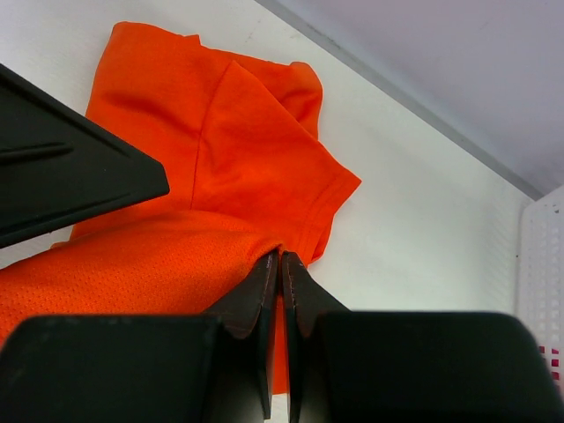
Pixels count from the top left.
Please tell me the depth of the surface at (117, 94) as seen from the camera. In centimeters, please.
21.6 centimeters
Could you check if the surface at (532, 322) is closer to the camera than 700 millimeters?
yep
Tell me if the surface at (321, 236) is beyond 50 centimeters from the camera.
nope
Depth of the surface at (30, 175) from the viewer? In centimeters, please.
10.2 centimeters
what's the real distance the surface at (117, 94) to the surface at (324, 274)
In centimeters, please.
19.5 centimeters
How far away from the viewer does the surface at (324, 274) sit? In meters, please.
0.278 meters
